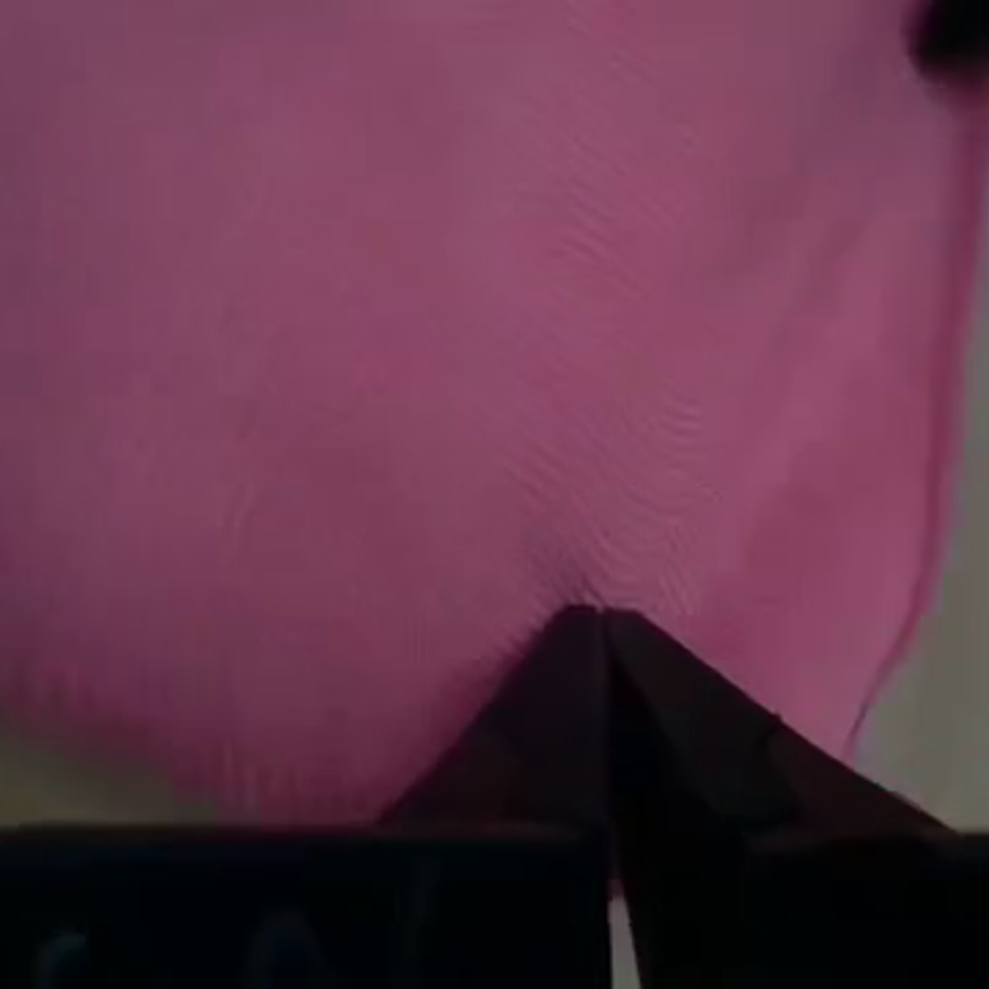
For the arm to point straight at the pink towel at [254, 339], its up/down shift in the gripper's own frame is 1.6 inches up.
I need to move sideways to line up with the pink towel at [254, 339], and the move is 1.5 inches to the left.
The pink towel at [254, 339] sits 3.4 inches from the camera.
